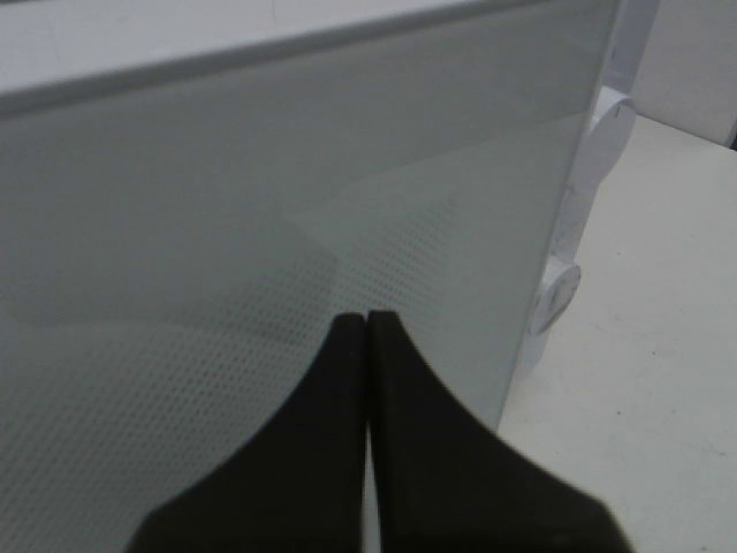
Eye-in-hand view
Now determine: the surface at [630, 286] or the surface at [730, 92], which is farther from the camera? Return JSON.
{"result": "surface at [730, 92]"}
What's the range from the camera to the surface at [704, 460], in cm? Return JSON.
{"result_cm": 31.3}
Order the surface at [673, 54] and the surface at [636, 248] by distance to the camera: which is closest? Return JSON.
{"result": "surface at [636, 248]"}
I need to know which of the surface at [712, 351] and the surface at [358, 419] is farther from the camera. Return JSON.
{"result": "surface at [712, 351]"}
How far would I have to move to get from the surface at [673, 54] to the surface at [630, 286] in a straight line, in cm? Return JSON.
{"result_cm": 32.7}
